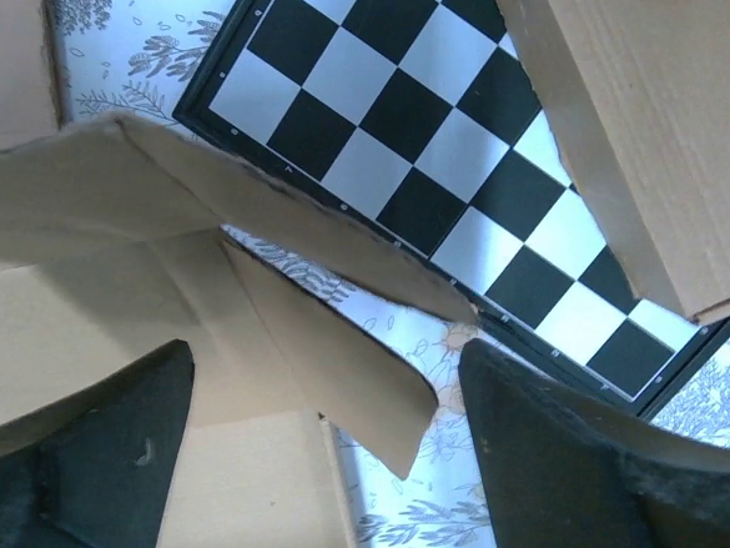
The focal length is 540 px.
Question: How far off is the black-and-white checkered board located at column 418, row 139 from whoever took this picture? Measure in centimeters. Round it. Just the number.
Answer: 28

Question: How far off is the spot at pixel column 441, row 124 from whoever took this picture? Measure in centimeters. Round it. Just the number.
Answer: 28

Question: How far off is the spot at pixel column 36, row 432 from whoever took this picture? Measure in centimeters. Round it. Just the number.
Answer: 8

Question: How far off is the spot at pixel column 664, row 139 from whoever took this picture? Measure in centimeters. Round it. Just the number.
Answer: 23

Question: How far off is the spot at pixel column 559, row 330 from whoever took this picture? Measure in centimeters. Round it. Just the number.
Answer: 31

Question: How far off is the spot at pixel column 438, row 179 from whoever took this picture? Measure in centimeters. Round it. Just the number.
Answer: 29

